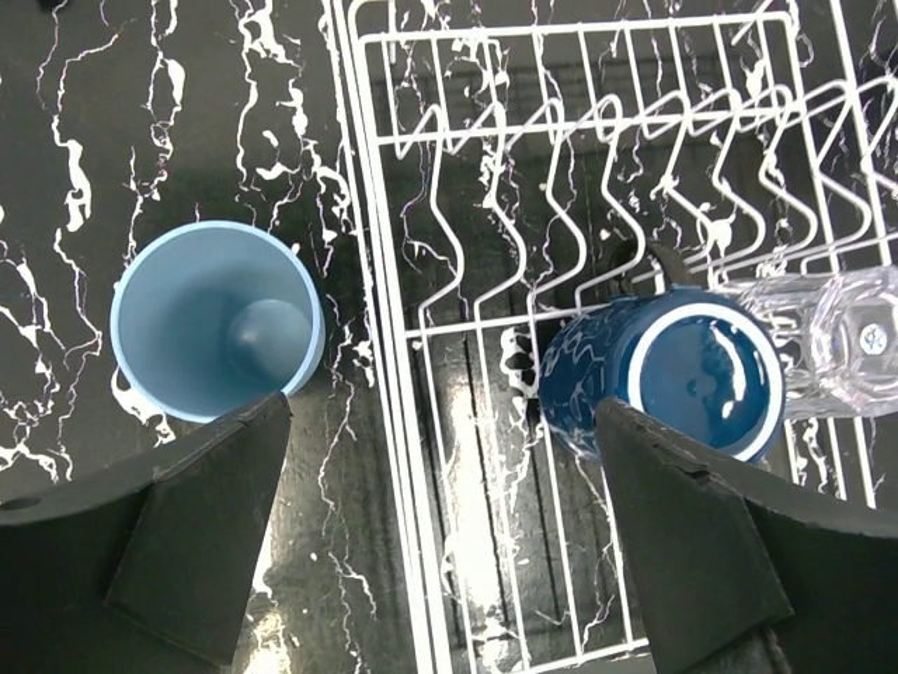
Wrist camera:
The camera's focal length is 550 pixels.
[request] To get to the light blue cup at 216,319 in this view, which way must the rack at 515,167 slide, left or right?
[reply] Left
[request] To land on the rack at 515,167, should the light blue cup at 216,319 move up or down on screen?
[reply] Up
